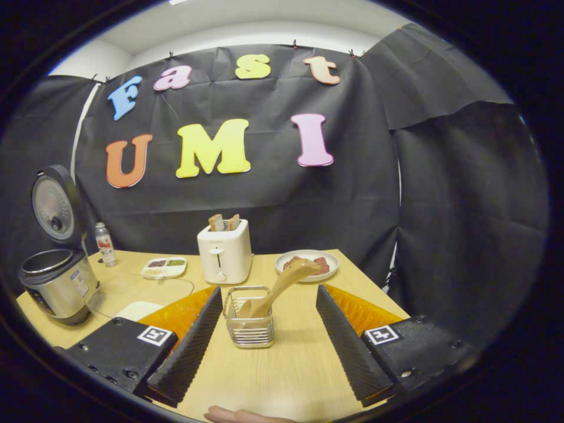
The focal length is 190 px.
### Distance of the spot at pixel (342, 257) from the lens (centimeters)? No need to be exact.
Somewhere near 63 centimeters.

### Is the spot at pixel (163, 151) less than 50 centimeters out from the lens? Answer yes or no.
No

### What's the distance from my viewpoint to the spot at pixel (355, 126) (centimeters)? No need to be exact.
It's 81 centimeters away.

